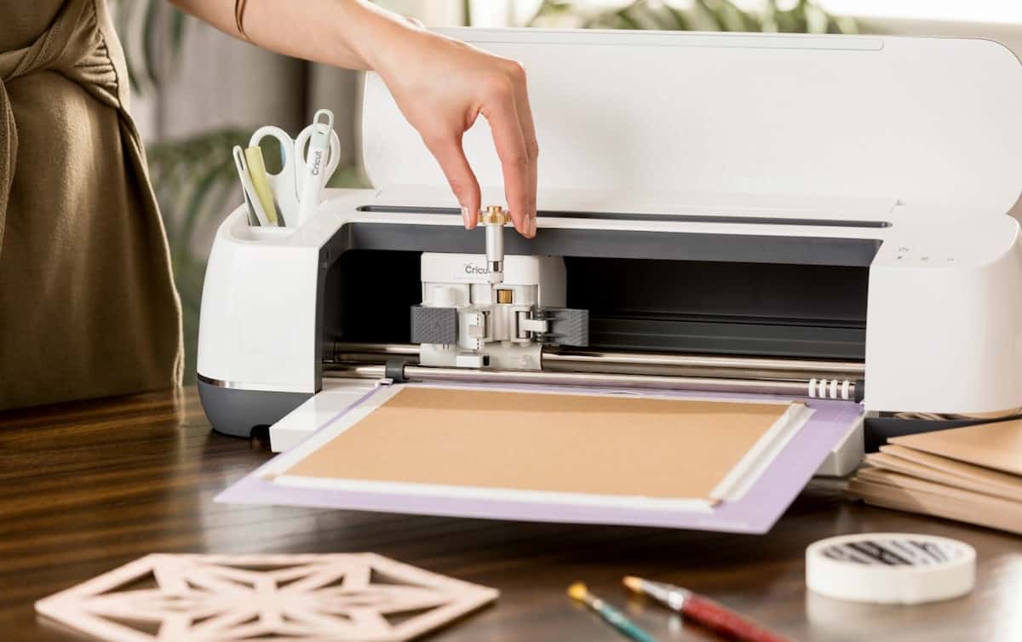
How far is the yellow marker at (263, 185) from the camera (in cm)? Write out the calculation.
Opposite edges: (251, 146), (273, 226)
True size across the view ≈ 6.2 cm
Size in pixels = √((273 - 251)² + (226 - 146)²) = 83 px
Focal length ≈ 2730 px
Depth = focal length × true size / size in pixels = 2730 × 6.2 / 83 = 203.9 cm
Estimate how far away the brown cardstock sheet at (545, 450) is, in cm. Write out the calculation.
Opposite edges: (285, 472), (804, 409)
True size across the view ≈ 34.0 cm
Size in pixels = √((804 - 285)² + (472 - 409)²) = 523 px
Depth = focal length × true size / size in pixels = 2730 × 34.0 / 523 = 177.5 cm
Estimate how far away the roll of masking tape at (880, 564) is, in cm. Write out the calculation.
Opposite edges: (805, 568), (976, 568)
True size across the view ≈ 10.1 cm
Size in pixels = 976 - 805 = 171 px
Depth = focal length × true size / size in pixels = 2730 × 10.1 / 171 = 161.2 cm
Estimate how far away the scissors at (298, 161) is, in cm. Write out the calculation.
Opposite edges: (331, 110), (249, 214)
True size across the view ≈ 10.0 cm
Size in pixels = √((331 - 249)² + (214 - 110)²) = 132 px
Depth = focal length × true size / size in pixels = 2730 × 10.0 / 132 = 206.8 cm
